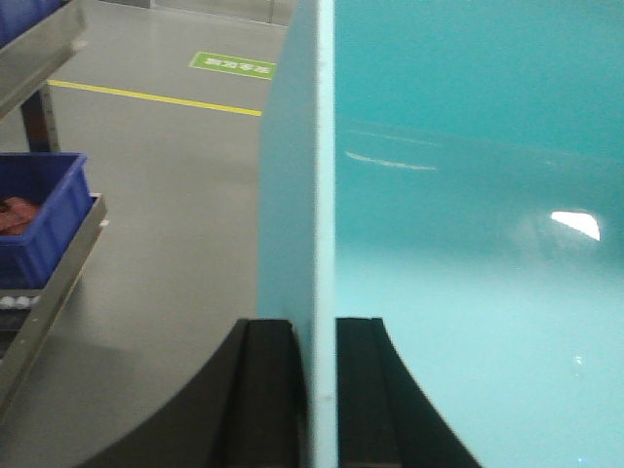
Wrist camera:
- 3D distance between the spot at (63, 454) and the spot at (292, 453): 134.9 cm.
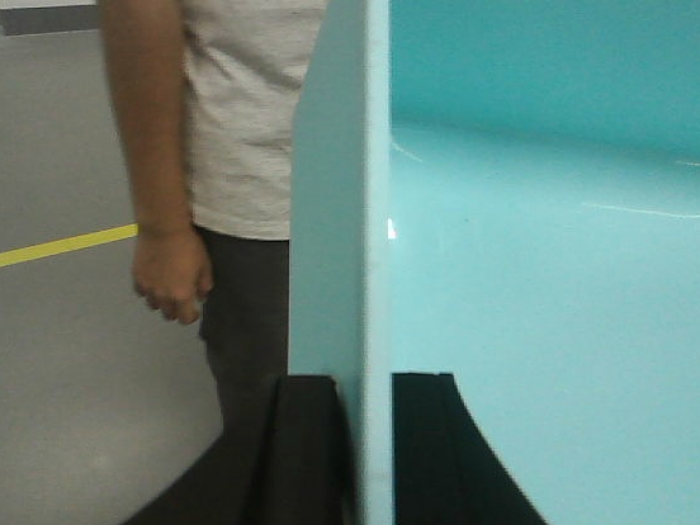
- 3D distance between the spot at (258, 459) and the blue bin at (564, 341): 16.9 cm.
